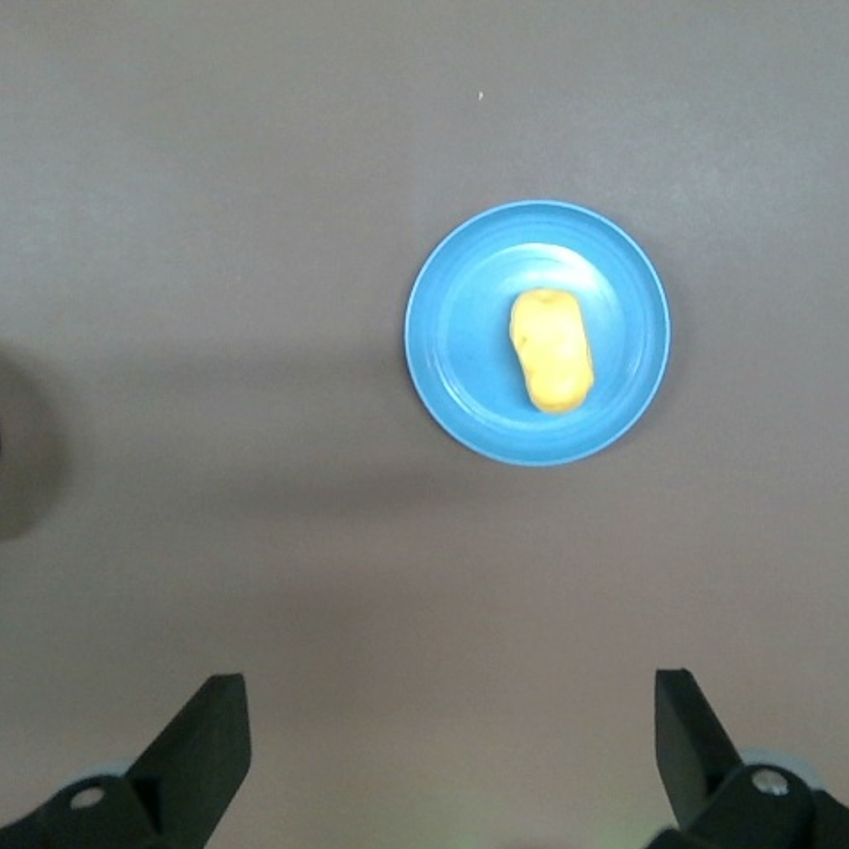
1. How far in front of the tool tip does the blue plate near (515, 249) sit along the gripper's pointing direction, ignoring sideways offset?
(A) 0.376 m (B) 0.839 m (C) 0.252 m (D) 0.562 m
A
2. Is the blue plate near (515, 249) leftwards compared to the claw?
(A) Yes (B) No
B
